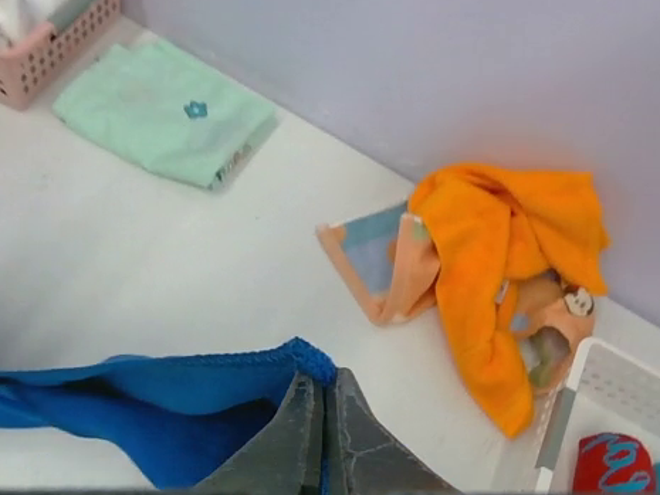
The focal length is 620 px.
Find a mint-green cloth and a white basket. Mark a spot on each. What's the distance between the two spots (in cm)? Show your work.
Mint-green cloth: pixel (148, 102), depth ≈ 66.2 cm
White basket: pixel (616, 399), depth ≈ 61.0 cm
Offset in the image plane ≈ 57.6 cm
Depth offset = 66.2 − 61.0 = 5.2 cm
Straight-line distance = √(offset in the image plane² + depth offset²) = √(57.6² + 5.2²) = 57.8 cm
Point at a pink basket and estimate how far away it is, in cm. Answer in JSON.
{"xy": [10, 73], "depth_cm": 58.7}
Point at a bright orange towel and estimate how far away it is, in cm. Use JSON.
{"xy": [513, 221], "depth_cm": 61.1}
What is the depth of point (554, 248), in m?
0.62
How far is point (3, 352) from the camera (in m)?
0.52
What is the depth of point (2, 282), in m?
0.55
